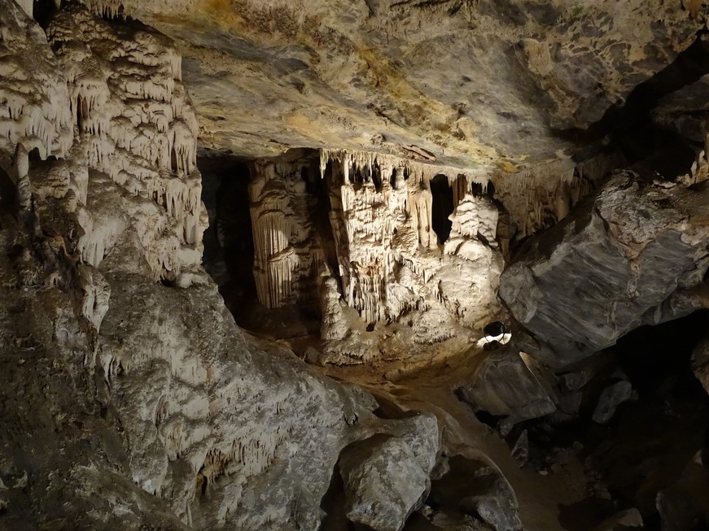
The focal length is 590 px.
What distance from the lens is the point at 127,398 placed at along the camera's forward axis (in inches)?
189

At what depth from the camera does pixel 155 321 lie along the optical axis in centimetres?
529

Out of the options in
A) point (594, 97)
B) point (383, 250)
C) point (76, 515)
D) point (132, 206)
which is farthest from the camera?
point (383, 250)

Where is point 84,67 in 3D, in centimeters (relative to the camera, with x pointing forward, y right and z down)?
(558, -253, -186)

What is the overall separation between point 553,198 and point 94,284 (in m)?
8.93

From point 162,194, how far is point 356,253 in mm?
5409

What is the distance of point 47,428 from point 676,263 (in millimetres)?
7797

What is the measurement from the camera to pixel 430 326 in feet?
36.0

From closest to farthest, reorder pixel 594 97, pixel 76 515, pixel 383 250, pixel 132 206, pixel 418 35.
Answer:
pixel 76 515 → pixel 132 206 → pixel 418 35 → pixel 594 97 → pixel 383 250

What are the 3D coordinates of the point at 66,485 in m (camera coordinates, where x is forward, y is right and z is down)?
(3.47, -1.68, 1.29)

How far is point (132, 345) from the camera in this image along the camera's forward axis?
5.00 m

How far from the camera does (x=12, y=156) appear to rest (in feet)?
14.4

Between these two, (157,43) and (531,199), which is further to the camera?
(531,199)

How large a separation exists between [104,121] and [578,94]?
20.8ft

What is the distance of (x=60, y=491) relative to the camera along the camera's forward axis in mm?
3443

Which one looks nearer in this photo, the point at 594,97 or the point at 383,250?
the point at 594,97

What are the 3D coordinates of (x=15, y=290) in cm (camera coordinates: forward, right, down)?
(388, -221, 16)

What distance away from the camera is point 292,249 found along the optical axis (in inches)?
491

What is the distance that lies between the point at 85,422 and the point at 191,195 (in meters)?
3.21

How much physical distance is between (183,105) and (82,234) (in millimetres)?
2402

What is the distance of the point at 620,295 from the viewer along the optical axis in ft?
28.9

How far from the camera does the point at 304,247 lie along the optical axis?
1261 centimetres

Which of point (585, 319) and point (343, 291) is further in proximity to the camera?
point (343, 291)
